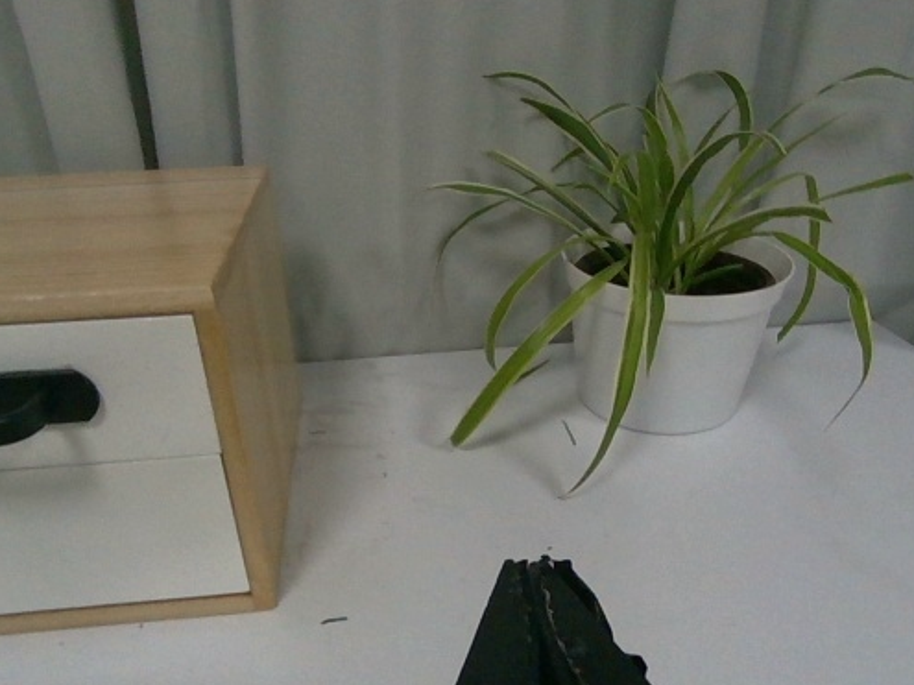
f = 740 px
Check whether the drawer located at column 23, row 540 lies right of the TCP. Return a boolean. false
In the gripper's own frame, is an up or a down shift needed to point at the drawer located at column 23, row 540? down
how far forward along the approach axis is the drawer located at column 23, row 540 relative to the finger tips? 23.3cm
